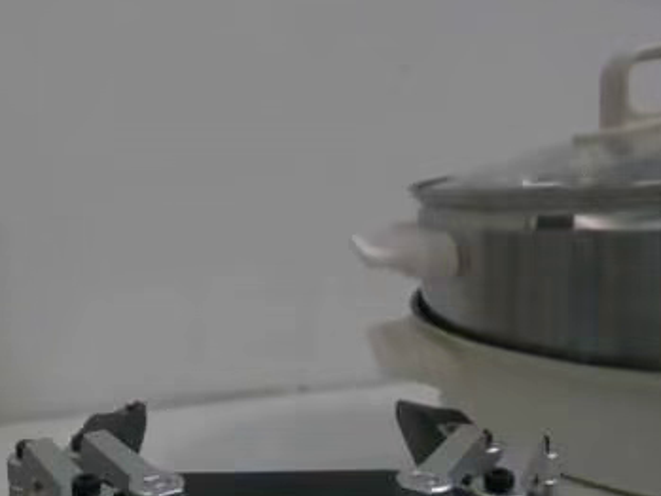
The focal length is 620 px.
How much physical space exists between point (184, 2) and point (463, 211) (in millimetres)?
417

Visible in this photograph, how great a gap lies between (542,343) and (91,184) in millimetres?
478

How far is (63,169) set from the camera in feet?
1.988

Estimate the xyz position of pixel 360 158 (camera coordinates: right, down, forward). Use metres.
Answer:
(0.028, -0.091, 0.645)

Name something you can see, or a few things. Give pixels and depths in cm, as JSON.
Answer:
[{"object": "steamer", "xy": [652, 292], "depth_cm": 25.6}]

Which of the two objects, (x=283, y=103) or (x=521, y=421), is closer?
(x=521, y=421)

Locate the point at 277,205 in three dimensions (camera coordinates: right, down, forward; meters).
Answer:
(-0.056, -0.043, 0.640)

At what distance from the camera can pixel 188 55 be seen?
0.609 m

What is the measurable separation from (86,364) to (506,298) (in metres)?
0.487

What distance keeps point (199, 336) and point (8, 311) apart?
8.08 inches

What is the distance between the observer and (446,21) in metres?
0.637

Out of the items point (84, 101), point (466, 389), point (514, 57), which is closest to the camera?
point (466, 389)

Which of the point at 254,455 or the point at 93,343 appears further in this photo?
the point at 93,343

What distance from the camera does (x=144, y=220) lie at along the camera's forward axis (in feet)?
2.045

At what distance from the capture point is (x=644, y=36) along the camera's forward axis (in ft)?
2.184

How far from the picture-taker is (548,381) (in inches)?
11.32

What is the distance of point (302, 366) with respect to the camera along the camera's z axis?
665 mm

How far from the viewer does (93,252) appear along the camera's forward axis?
2.035ft
